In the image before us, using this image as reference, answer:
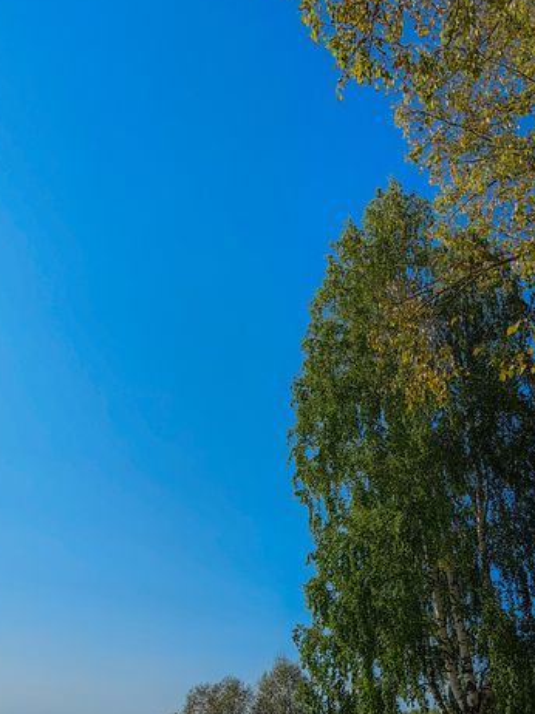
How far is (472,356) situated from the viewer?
1420cm

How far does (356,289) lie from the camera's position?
605 inches

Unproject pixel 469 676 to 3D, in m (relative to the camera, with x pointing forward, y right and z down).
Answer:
(12.07, 4.20, 6.66)

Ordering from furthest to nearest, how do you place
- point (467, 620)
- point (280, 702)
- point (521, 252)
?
point (280, 702), point (467, 620), point (521, 252)

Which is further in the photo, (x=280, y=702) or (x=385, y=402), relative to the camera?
(x=280, y=702)

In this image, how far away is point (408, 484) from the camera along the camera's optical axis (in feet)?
42.8

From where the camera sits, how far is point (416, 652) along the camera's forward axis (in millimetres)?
12291

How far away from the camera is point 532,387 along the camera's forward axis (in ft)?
43.9

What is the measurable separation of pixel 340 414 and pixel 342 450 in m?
0.81

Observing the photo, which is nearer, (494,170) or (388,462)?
(494,170)

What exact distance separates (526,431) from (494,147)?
741 centimetres

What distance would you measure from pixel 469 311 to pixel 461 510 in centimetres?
441

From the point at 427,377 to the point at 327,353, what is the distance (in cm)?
853

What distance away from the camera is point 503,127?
24.9 ft

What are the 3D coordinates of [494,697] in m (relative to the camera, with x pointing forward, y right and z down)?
(11.33, 4.50, 6.77)

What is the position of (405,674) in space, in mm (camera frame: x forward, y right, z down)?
(12177, 2845, 6594)

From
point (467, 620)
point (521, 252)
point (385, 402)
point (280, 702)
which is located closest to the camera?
point (521, 252)

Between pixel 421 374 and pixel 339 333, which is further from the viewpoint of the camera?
pixel 339 333

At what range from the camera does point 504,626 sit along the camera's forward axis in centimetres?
1112

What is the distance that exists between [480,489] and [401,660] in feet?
13.2

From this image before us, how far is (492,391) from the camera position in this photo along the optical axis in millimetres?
13442

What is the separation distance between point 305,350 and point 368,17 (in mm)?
11276

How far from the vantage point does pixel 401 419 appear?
1380 cm
